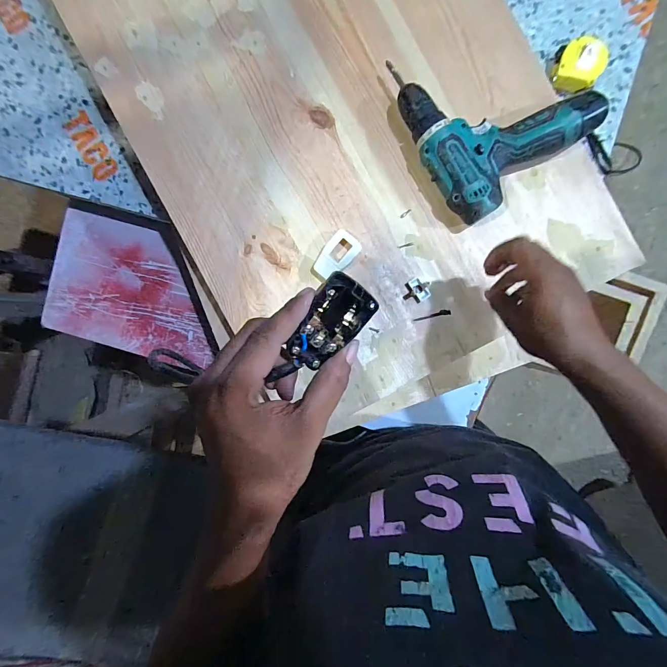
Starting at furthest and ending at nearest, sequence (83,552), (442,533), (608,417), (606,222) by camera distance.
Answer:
(83,552)
(606,222)
(608,417)
(442,533)

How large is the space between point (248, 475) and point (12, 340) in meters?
1.793

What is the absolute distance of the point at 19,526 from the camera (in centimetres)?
55.2

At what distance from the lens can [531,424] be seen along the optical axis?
1.305 metres

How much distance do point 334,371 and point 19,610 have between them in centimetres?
74.0

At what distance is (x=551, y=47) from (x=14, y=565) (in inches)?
45.65

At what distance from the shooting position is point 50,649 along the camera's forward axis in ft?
1.855

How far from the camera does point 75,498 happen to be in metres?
0.561

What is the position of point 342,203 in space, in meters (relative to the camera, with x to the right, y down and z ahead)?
(0.013, -0.174, 0.464)

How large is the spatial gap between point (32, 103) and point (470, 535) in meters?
0.845

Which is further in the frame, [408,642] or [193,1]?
[193,1]

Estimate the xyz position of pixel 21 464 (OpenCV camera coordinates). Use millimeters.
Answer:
(-501, 210, 558)

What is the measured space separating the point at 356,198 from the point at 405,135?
4.04 inches

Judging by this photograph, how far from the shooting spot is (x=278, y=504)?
19.7 centimetres

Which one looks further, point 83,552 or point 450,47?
point 83,552

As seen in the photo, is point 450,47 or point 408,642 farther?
point 450,47

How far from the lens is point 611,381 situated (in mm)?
275

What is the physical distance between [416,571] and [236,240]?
1.372 ft

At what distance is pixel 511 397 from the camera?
4.376 ft

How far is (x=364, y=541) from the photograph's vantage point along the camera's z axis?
0.830 feet

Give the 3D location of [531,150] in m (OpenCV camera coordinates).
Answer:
(0.234, -0.216, 0.411)

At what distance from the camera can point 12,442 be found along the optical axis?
1.821ft

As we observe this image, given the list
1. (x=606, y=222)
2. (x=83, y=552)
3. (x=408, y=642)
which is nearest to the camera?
(x=408, y=642)
